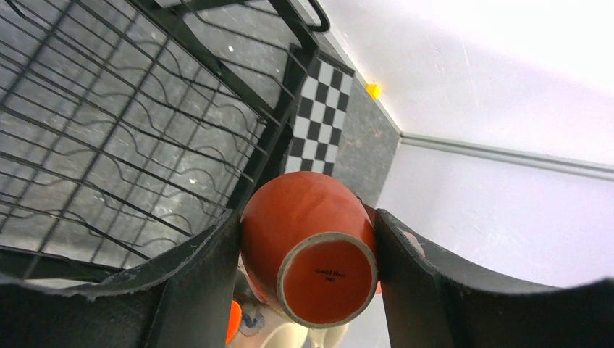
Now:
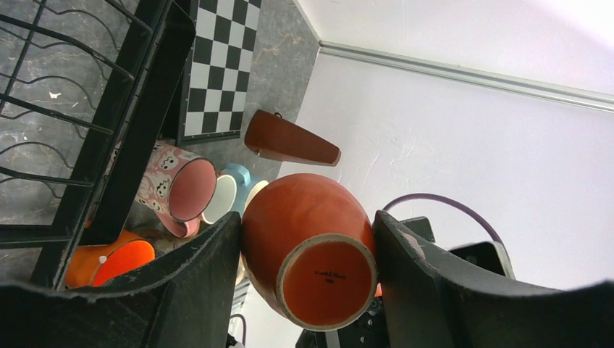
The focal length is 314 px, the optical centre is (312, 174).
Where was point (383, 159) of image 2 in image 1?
[466, 247]
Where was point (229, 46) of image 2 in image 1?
[319, 143]
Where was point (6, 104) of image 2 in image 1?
[167, 185]
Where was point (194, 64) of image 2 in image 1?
[290, 157]
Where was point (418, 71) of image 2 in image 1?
[502, 160]
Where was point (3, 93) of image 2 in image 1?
[166, 179]
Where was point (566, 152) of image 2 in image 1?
out of view
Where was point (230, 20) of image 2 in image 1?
[320, 123]
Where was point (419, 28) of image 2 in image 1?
[497, 121]
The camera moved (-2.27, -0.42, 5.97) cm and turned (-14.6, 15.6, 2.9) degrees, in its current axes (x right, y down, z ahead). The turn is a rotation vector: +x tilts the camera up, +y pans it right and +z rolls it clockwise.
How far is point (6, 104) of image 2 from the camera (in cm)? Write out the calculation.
In image 1: (167, 185)
Lens distortion: small
Without the rotation = (167, 185) rotated by (14.6, -15.6, -2.9) degrees = (38, 109)
Disparity in x = 38 - 6 = 32 px
Pixels from centre = 38 - 312 = -274 px
Depth = (focal length * move right - pixels from centre * move ahead) / disparity = (314 * (-2.27) - (-274) * 5.97) / 32 = (-712.78 - (-1635.78)) / 32 = 923 / 32 = 28.8 cm
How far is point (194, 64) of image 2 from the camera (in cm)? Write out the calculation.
In image 1: (290, 157)
Lens distortion: small
Without the rotation = (290, 157) rotated by (14.6, -15.6, -2.9) degrees = (193, 73)
Disparity in y = 73 - 64 = 9 px, too small to triangulate
Estimated depth ~ 43.9 cm
